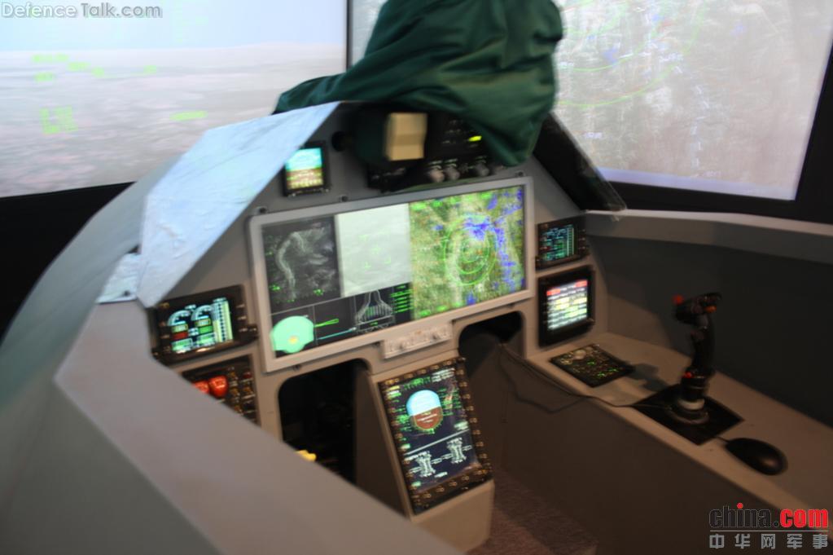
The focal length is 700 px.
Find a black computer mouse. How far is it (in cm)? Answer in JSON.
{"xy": [758, 455], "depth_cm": 113.8}
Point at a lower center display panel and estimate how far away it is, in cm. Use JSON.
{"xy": [436, 433], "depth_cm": 133.3}
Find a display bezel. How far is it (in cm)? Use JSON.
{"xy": [401, 327], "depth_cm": 131.0}
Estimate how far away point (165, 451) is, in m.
0.59
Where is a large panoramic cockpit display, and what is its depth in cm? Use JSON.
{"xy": [386, 265], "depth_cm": 127.3}
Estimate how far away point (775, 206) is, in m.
1.69
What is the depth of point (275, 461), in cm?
57.9
